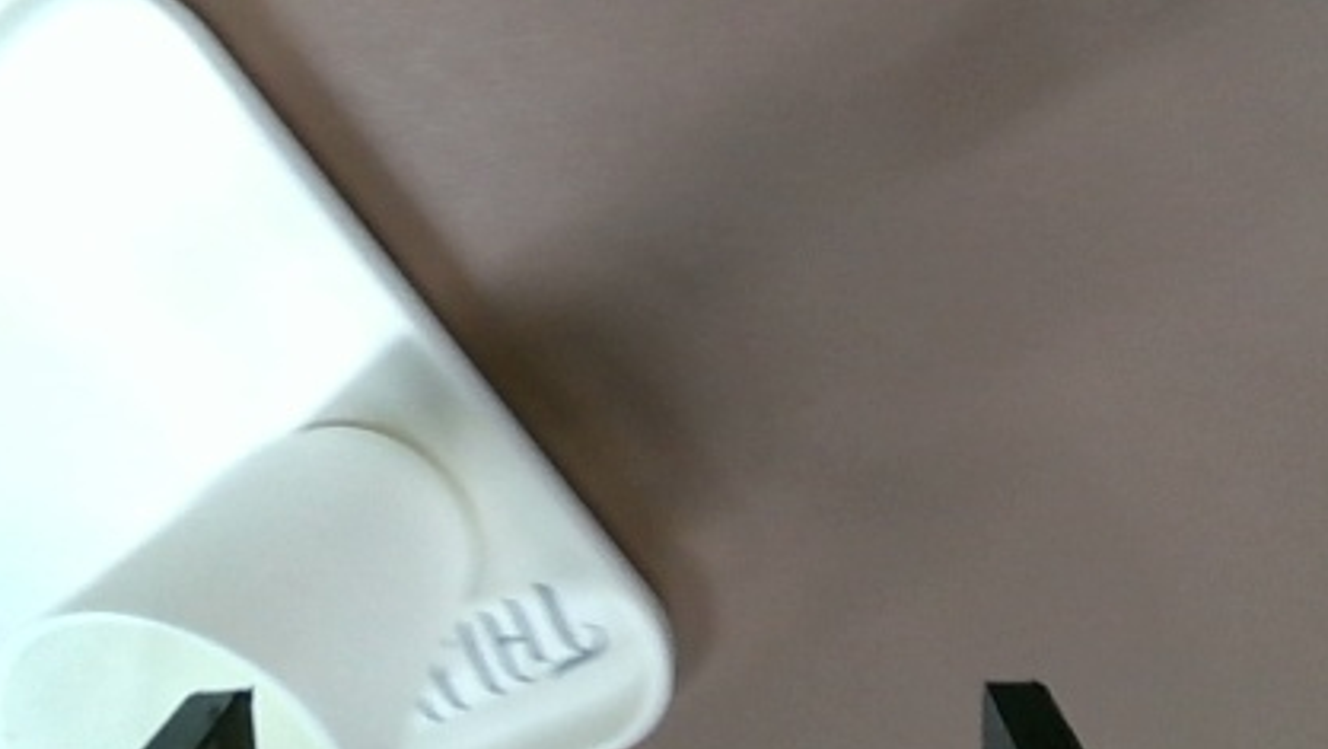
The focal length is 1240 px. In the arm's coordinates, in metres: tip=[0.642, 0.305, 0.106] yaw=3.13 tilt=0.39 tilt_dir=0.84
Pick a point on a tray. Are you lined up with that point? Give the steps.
Tray: at (58, 253)
Where the gripper would land: (782, 333)
Offset right in the picture ≈ -0.173 m
Offset up in the picture ≈ 0.006 m
Picture right, in the arm's axes = (cos(yaw), sin(yaw)) = (cos(3.13), sin(3.13)) = (-1.000, 0.012)
Picture up, in the arm's axes = (-sin(yaw), cos(yaw)) = (-0.012, -1.000)
Move = offset right × picture right + offset up × picture up = -0.173 × (-1.000, 0.012) + 0.006 × (-0.012, -1.000) = (0.173, -0.008) m
New position = tip + move = (0.642, 0.305) + (0.173, -0.008) = (0.815, 0.297) m
Length of the move = √(0.173² + (-0.008)²) = 0.173 m
Lined up (within 0.02 m)? 0.173 ≥ 0.02, so no
